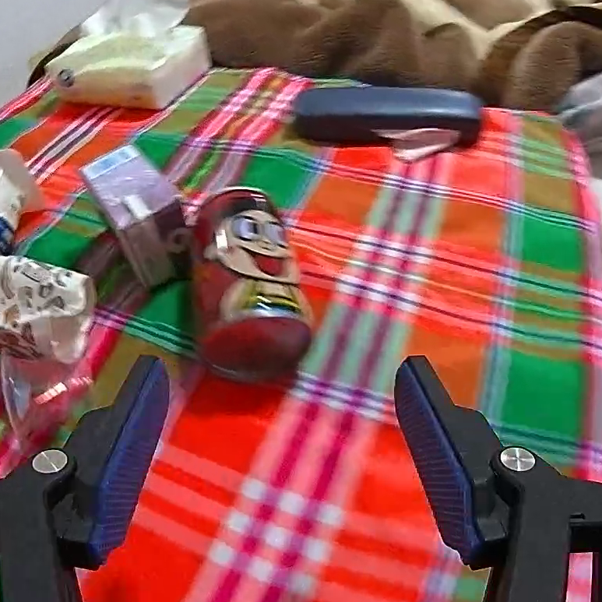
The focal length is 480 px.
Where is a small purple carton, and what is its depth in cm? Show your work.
Pixel: (141, 223)
Edge pixels: (113, 230), (178, 194)
Span in pixels = sqrt((178 - 113)^2 + (230 - 194)^2) = 74 px
True span: about 3.8 cm
Depth = focal length * true span / span in pixels = 480 * 3.8 / 74 = 24.6 cm
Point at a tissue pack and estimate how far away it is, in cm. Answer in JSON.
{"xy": [133, 63], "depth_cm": 39.9}
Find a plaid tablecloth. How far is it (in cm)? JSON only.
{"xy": [445, 277], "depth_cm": 25.3}
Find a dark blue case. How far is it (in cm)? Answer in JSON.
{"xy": [386, 114], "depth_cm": 33.6}
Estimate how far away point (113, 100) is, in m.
0.421
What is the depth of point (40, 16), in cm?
115.2
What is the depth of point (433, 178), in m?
0.317
